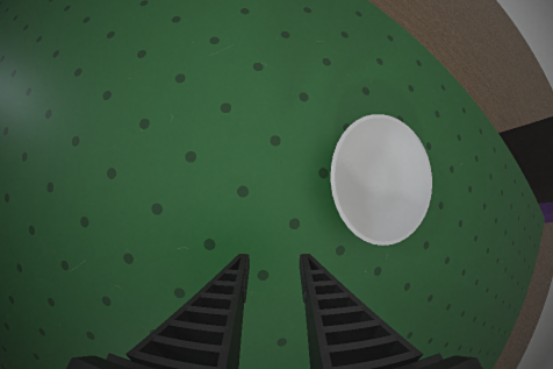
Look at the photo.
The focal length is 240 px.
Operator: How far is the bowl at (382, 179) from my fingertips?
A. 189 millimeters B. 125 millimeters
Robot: B
